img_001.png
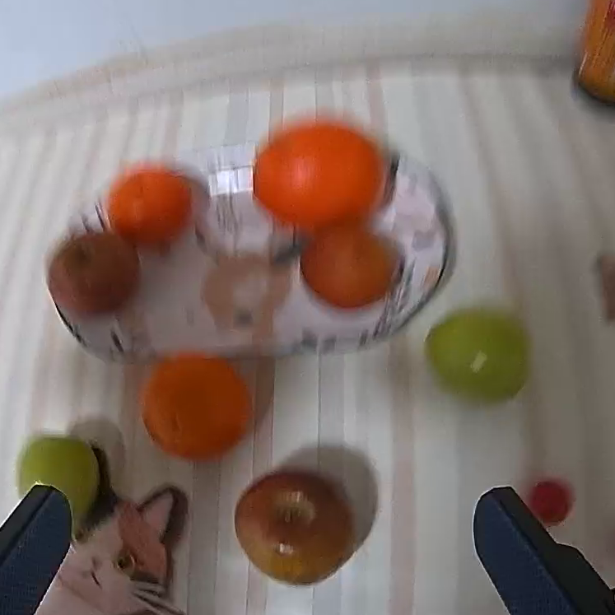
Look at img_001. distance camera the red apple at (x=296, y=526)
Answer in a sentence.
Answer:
I'd say 24.0 cm.
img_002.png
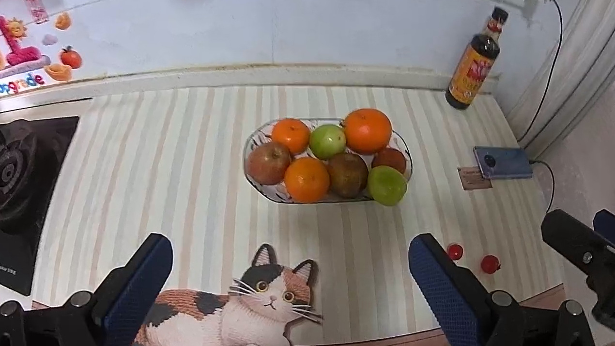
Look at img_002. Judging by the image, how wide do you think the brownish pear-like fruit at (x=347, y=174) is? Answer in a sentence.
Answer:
That'd be about 5.8 cm.
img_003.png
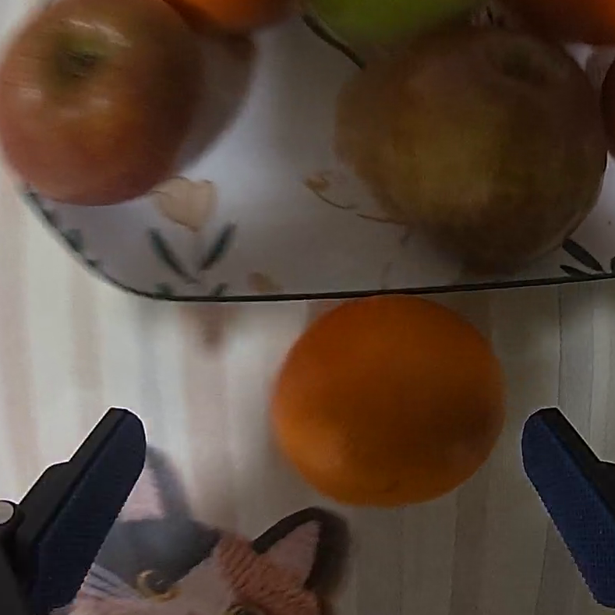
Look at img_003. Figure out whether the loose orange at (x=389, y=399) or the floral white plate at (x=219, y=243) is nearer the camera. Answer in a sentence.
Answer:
The loose orange is the nearer one.
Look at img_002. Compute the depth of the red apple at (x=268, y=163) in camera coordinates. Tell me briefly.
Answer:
42.0 cm.
